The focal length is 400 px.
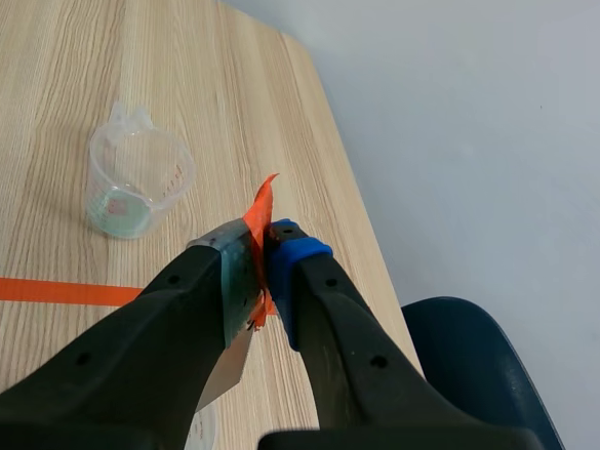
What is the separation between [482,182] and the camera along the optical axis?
0.979m

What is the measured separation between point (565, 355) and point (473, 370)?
872 millimetres

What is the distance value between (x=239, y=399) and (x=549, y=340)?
1.148 metres

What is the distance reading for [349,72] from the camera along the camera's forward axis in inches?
36.81

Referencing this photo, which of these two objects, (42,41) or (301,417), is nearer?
(301,417)

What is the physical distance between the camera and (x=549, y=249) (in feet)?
3.334

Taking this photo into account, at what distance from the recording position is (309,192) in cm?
62.8

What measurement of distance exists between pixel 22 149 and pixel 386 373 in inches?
17.96

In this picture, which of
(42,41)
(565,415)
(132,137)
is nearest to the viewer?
(132,137)

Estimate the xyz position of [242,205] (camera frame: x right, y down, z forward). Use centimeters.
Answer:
(-7.5, -2.6, 52.9)

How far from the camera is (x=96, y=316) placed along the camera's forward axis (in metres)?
0.351

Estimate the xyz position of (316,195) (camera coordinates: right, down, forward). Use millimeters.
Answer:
(26, -47, 635)

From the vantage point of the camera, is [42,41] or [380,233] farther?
[380,233]

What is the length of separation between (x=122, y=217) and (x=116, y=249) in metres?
0.042

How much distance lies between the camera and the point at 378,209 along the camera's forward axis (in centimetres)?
112.0

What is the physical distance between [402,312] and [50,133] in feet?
1.732

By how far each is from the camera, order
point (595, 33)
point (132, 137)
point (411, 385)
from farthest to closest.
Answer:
point (595, 33), point (132, 137), point (411, 385)

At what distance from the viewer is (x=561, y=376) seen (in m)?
1.245

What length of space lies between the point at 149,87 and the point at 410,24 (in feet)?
1.878

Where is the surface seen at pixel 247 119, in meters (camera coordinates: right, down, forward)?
(-0.084, -0.169, 0.645)

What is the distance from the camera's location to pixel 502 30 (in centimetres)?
79.2

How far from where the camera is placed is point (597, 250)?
38.48 inches
